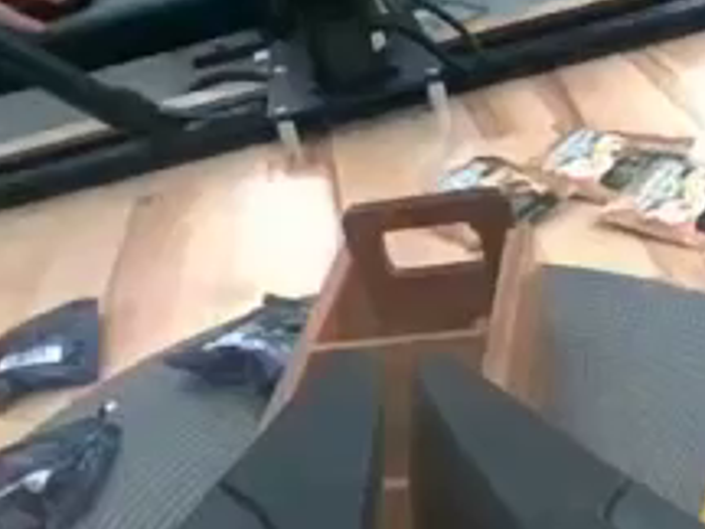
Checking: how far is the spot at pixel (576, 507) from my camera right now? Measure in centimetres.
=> About 7.3 centimetres
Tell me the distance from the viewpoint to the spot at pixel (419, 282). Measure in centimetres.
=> About 43.2 centimetres
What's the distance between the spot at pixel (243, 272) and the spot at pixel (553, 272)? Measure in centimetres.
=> About 17.0 centimetres
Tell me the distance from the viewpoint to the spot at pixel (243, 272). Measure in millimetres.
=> About 566 millimetres
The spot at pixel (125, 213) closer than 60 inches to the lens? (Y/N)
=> Y
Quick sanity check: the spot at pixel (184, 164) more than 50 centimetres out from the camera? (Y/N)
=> Y
